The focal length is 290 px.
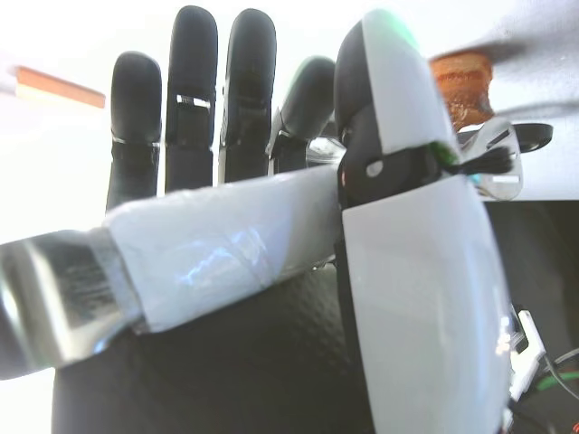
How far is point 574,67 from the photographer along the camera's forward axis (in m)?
0.152

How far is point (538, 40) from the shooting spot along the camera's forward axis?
137 millimetres

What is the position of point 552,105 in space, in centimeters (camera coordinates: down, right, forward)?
(-9.1, 18.5, 19.2)

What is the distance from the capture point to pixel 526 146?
212 mm

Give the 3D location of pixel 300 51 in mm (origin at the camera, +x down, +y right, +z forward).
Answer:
(-108, 6, 168)

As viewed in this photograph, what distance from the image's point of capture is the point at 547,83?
0.170m

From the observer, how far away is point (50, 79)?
220 millimetres

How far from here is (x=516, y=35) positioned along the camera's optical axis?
137mm

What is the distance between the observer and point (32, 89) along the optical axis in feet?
0.702

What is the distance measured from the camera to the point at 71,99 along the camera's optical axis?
232 millimetres

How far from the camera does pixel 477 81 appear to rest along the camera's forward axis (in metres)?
0.155
